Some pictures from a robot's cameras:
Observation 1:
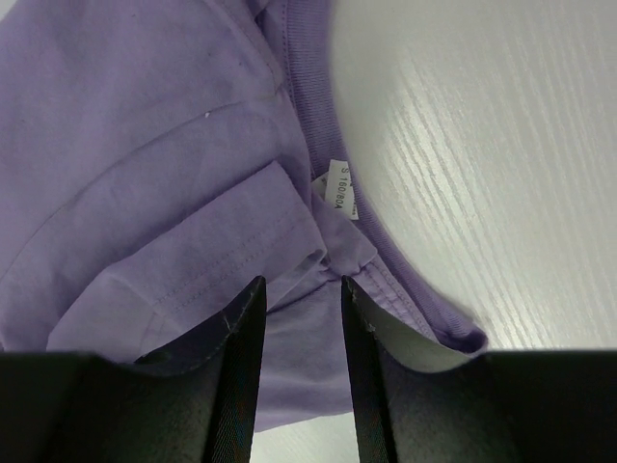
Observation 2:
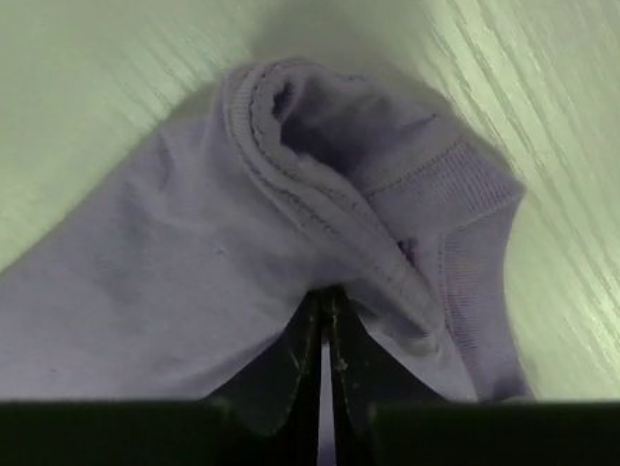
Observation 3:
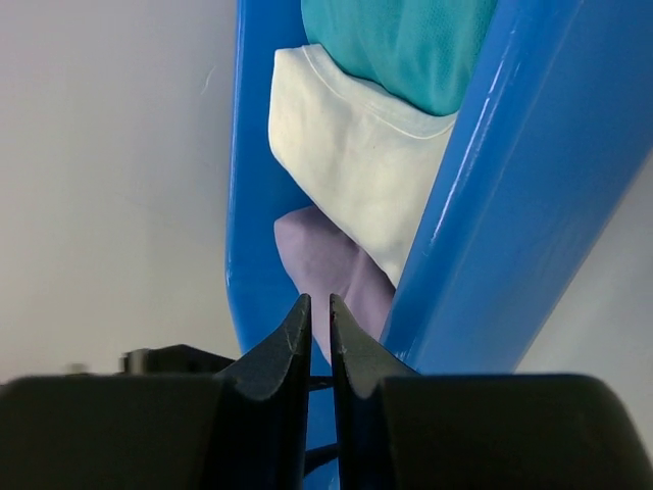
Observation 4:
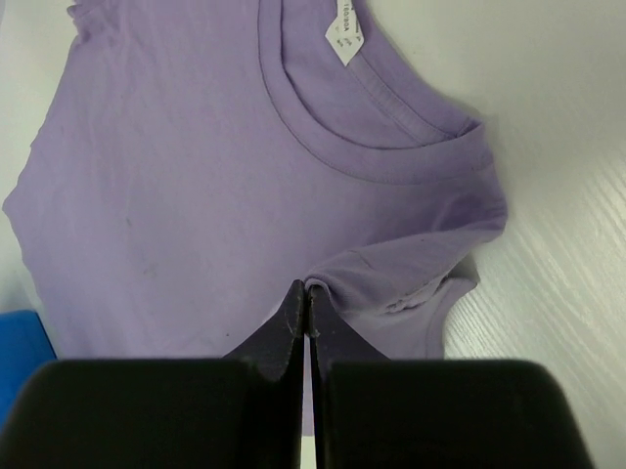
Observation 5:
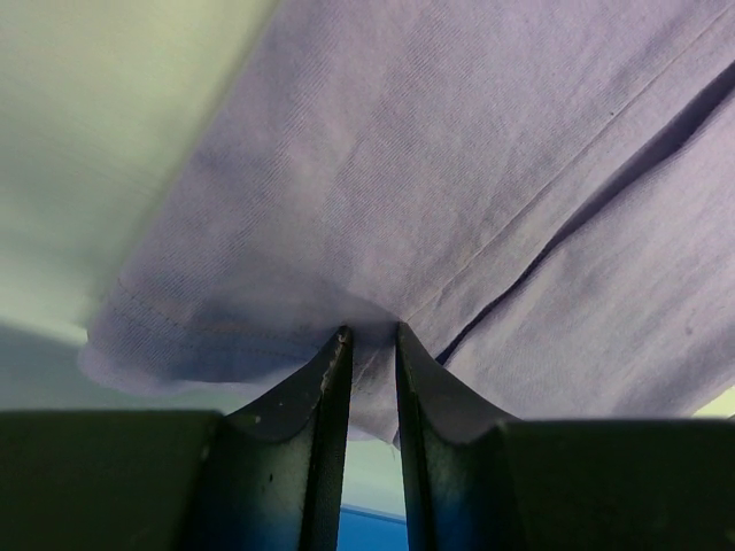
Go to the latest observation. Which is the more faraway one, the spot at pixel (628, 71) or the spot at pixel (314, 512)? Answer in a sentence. Of the spot at pixel (628, 71) and the spot at pixel (314, 512), the more distant from the viewpoint is the spot at pixel (628, 71).
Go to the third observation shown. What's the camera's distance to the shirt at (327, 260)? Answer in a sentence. From the lens, the shirt at (327, 260) is about 334 millimeters away.
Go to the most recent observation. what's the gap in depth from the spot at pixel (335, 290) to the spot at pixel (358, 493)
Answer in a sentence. From the camera, the spot at pixel (358, 493) is more distant than the spot at pixel (335, 290) by 71 millimeters.
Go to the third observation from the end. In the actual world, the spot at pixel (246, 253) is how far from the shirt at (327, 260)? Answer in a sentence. The actual distance between the spot at pixel (246, 253) and the shirt at (327, 260) is close to 114 millimeters.
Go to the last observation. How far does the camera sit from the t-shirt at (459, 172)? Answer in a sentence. Seen from the camera, the t-shirt at (459, 172) lies at a depth of 122 millimeters.
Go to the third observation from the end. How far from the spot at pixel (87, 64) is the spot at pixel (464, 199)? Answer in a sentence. A string stretched from the spot at pixel (464, 199) to the spot at pixel (87, 64) would measure 362 millimeters.
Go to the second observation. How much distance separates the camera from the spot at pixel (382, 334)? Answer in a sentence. From the lens, the spot at pixel (382, 334) is about 142 millimeters away.
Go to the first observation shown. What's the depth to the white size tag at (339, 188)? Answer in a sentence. The z-distance from the camera to the white size tag at (339, 188) is 164 millimeters.
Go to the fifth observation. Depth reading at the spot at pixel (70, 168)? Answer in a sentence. The z-distance from the camera to the spot at pixel (70, 168) is 105 millimeters.
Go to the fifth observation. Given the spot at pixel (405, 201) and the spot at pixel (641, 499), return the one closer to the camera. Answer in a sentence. In the comparison between the spot at pixel (405, 201) and the spot at pixel (641, 499), the closer to the camera is the spot at pixel (641, 499).
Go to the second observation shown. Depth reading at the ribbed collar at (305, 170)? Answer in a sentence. From where the picture was taken, the ribbed collar at (305, 170) is about 122 millimeters away.
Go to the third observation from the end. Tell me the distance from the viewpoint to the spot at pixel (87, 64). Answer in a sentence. Looking through the camera, the spot at pixel (87, 64) is about 338 millimeters away.
